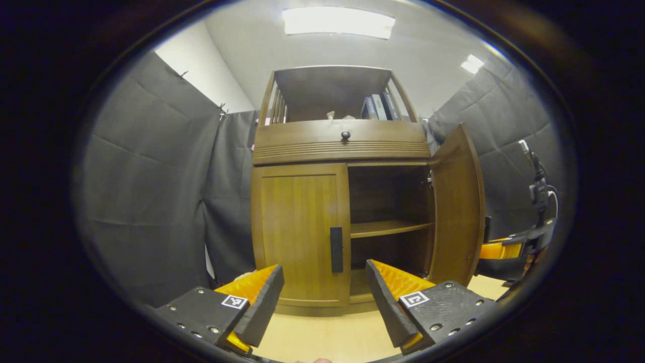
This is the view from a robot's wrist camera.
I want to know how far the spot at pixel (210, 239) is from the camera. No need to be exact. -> approx. 75 cm
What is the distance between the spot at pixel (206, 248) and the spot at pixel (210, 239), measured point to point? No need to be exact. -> approx. 9 cm
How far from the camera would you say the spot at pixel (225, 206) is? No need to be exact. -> approx. 80 cm
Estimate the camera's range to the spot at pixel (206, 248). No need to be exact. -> approx. 74 cm
